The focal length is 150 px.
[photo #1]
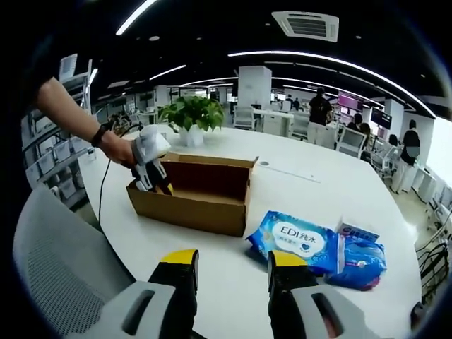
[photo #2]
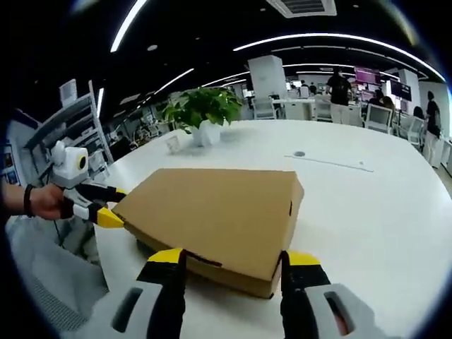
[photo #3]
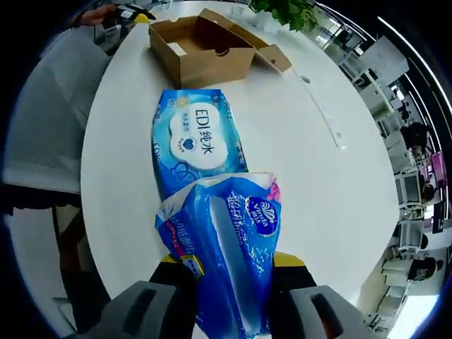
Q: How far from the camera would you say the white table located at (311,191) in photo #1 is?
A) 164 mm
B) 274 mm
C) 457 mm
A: C)
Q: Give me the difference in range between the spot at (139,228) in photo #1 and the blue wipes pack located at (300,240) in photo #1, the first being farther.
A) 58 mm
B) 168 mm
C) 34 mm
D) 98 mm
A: A)
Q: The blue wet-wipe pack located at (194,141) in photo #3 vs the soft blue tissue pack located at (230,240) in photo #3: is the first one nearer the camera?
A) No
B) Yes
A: A)
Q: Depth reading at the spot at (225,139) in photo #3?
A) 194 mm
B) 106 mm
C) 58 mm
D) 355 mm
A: A)
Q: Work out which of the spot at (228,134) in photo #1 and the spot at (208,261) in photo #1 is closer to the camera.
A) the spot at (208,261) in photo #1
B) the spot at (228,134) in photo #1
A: A)
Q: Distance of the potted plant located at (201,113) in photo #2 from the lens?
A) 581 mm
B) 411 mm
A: A)
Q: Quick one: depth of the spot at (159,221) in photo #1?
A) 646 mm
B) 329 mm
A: B)
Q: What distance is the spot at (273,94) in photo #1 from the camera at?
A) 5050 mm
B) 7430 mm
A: A)
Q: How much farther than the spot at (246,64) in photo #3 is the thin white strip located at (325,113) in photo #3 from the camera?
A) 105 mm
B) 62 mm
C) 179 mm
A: A)
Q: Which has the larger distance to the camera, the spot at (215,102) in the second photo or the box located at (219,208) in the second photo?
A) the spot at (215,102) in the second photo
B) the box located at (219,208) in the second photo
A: A)
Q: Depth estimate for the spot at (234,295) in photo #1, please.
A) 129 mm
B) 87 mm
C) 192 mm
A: C)
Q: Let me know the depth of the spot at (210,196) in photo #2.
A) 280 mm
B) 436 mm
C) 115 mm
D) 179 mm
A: D)
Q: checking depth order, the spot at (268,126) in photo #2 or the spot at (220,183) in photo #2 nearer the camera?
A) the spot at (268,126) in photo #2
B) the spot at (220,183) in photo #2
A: B)
